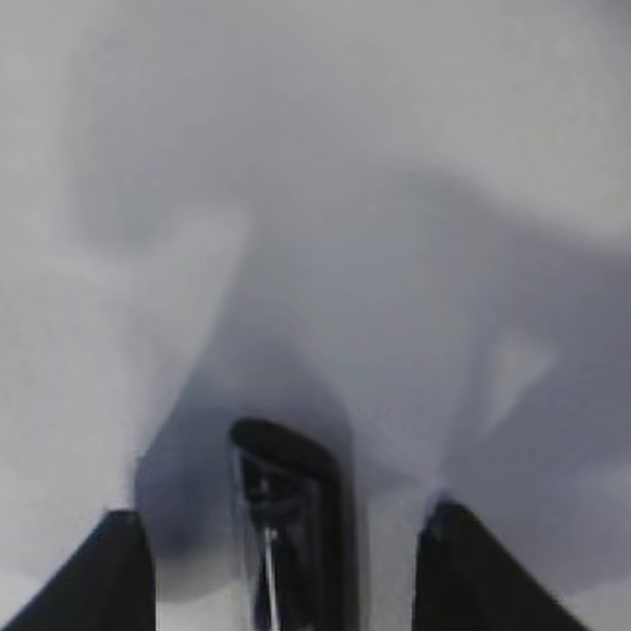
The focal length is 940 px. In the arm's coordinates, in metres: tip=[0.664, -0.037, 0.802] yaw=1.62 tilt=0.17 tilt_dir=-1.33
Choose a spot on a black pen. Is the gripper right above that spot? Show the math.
Black pen: pixel (287, 626)
Going straight down, the gripper lands at: (280, 534)
Offset right in the image ~ 0.002 m
Offset up in the image ~ -0.007 m
Image right, in the arm's axes = (cos(yaw), sin(yaw)) = (cos(1.62), sin(1.62)) = (-0.049, 0.999)
Image up, in the arm's axes = (-sin(yaw), cos(yaw)) = (-0.999, -0.049)
Move = offset right * image right + offset up * image up = 0.002 * (-0.049, 0.999) + (-0.007) * (-0.999, -0.049) = (0.007, 0.002) m
New position = tip + move = (0.664, -0.037) + (0.007, 0.002) = (0.671, -0.035) m
Distance to move = sqrt(0.007**2 + 0.002**2) = 0.007 m
Lined up (within 0.02 m)? 0.007 < 0.02, so yes
